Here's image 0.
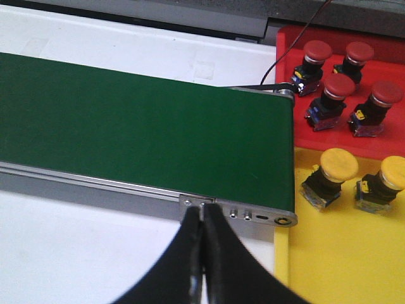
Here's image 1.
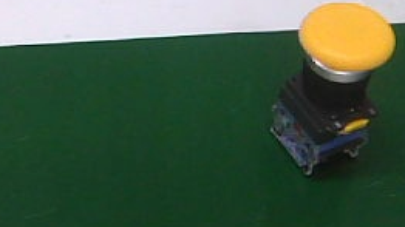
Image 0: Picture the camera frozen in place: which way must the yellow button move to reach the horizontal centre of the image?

left

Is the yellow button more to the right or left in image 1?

right

